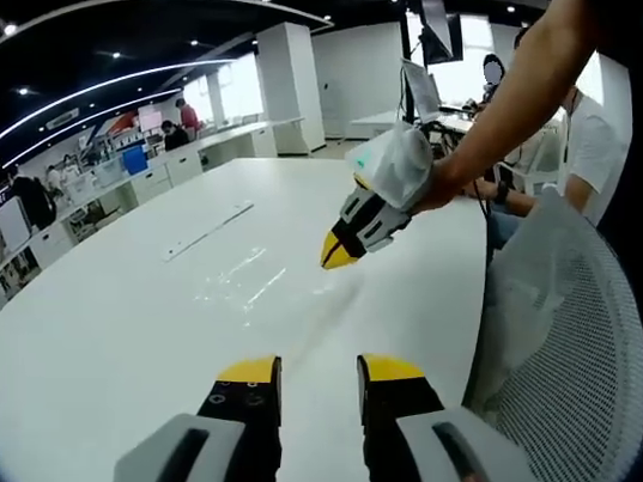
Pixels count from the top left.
Which is closer: the spot at (190,133), the spot at (137,236)?
=> the spot at (137,236)
Is it the spot at (315,34) or the spot at (371,407) that's farther from the camera?
=> the spot at (315,34)
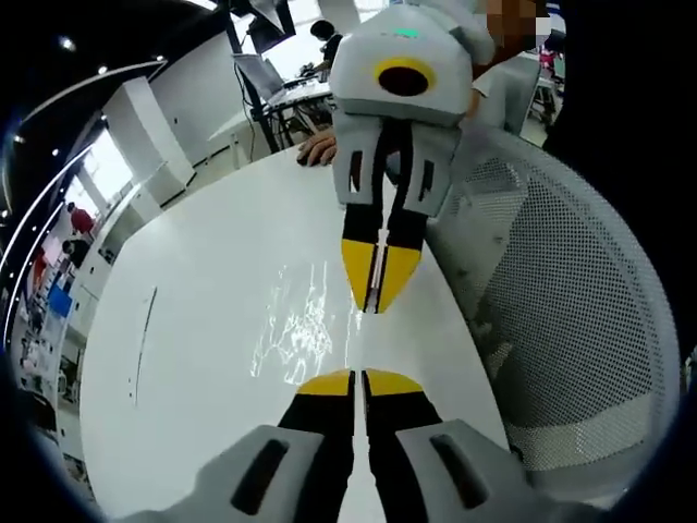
Which is closer: the spot at (445,109), the spot at (276,145)?
=> the spot at (445,109)
Is it the spot at (435,99) or the spot at (160,303) that's farther from the camera?
=> the spot at (160,303)
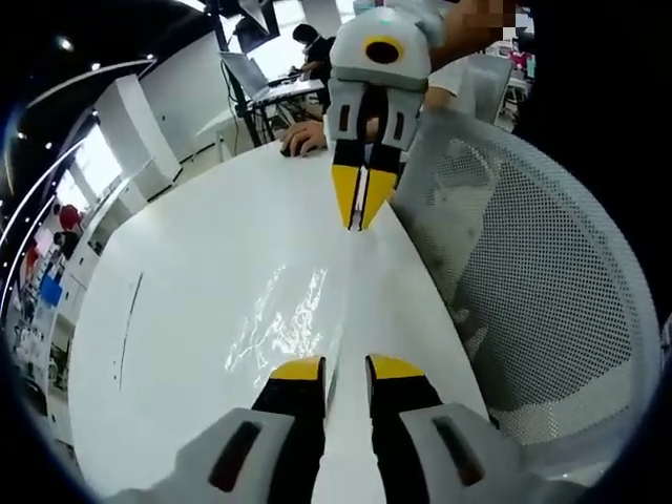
Which is closer: the spot at (462,290), the spot at (486,134)?
=> the spot at (486,134)
Is it the spot at (347,387) or the spot at (411,182) that's farther from the camera?
=> the spot at (411,182)
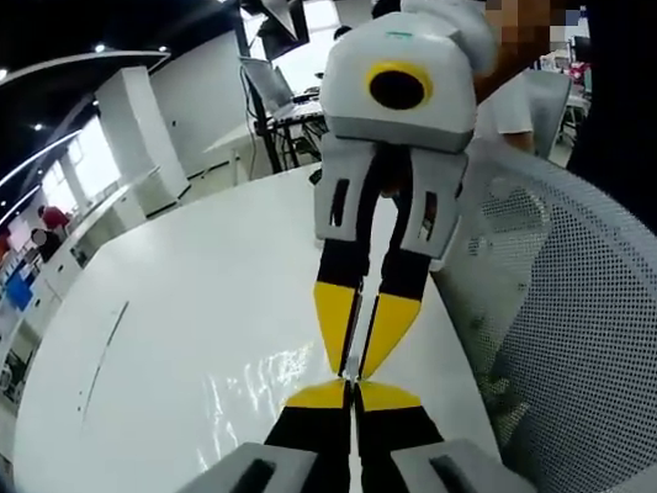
Which is closer: the spot at (194,162), the spot at (379,47)?
=> the spot at (379,47)
Is it the spot at (395,316) or the spot at (499,434) that's farther from the camera?
=> the spot at (499,434)
